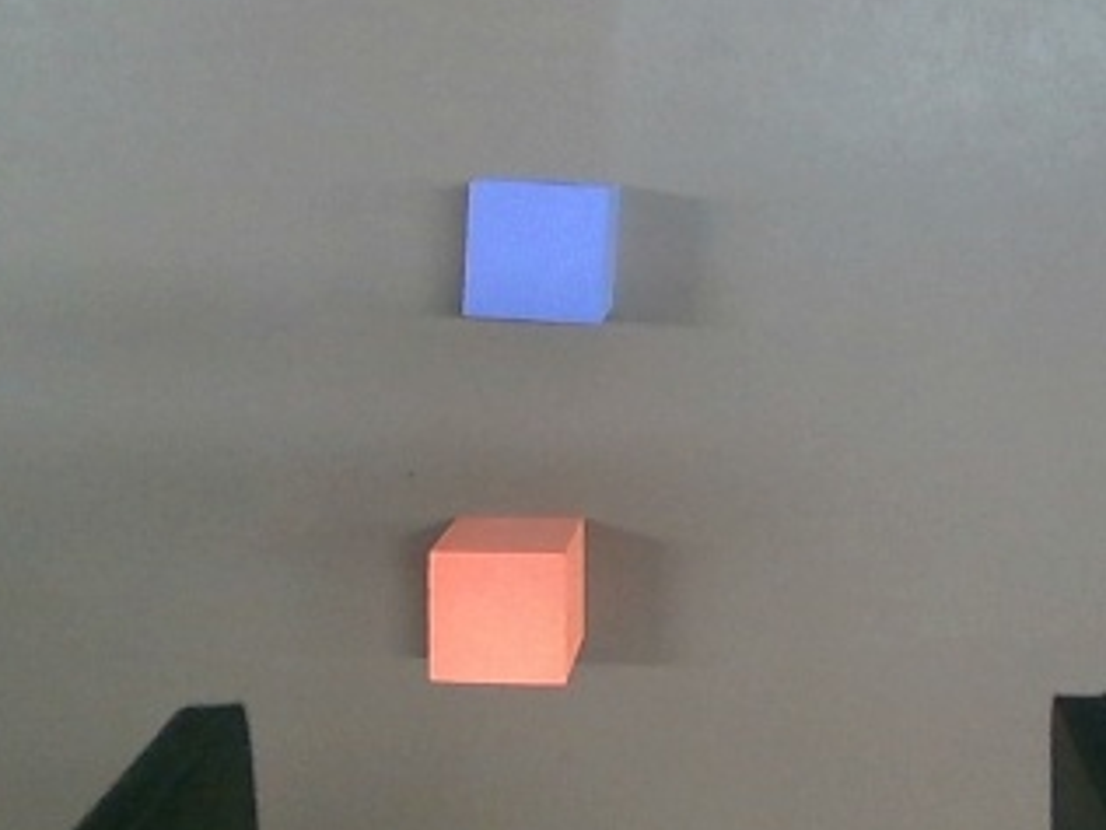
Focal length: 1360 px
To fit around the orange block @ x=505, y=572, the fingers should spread 6.9 cm.
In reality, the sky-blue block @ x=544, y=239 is 6.4 cm wide.
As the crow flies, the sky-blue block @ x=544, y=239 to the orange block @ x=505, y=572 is 15.0 cm.
